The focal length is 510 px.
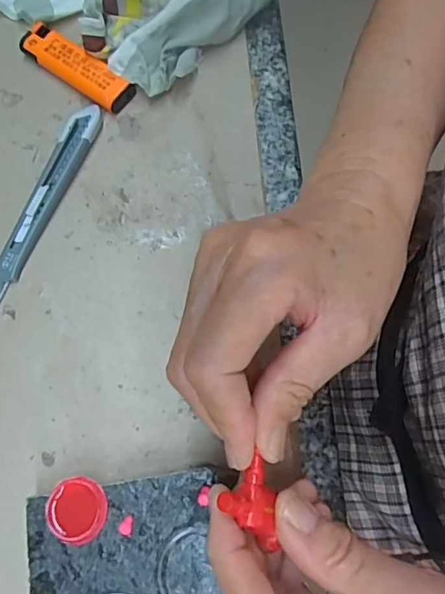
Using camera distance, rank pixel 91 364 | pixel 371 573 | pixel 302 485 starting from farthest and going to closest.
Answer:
pixel 91 364 > pixel 302 485 > pixel 371 573

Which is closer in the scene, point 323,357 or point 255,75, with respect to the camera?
point 323,357

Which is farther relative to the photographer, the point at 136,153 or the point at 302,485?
the point at 136,153

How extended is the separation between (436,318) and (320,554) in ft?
0.39

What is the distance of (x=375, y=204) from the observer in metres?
0.20

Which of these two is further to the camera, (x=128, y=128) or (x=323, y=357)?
(x=128, y=128)

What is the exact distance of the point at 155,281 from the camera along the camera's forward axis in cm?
28.9

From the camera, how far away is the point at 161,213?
0.30 meters

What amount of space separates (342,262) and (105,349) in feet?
0.48

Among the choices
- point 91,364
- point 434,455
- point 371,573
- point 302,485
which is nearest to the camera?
point 371,573

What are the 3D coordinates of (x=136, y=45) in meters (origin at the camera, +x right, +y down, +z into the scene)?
(-0.053, -0.156, 0.311)

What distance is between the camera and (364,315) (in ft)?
0.60

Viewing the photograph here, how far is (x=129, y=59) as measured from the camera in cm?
31.2

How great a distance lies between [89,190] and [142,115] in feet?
0.20

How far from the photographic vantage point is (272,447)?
0.18 m

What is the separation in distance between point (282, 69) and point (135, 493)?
278 mm

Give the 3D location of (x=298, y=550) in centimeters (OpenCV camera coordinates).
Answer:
(2.6, 8.6, 17.4)

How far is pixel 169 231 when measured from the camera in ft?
0.98

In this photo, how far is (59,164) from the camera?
30.1 cm

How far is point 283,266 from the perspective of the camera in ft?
0.54

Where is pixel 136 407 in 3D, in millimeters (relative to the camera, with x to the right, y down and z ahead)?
(-45, 57, 264)

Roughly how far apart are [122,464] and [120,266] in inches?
4.24

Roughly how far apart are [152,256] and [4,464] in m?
0.14
